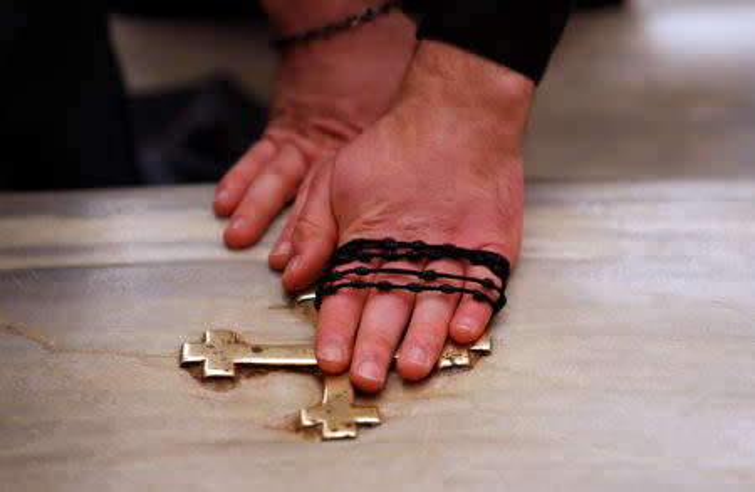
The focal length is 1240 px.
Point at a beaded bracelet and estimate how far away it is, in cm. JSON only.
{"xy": [413, 256], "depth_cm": 59.7}
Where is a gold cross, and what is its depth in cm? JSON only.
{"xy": [302, 356], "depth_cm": 57.3}
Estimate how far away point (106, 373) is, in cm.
56.6
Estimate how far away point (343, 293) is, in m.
0.582
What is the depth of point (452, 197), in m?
0.613
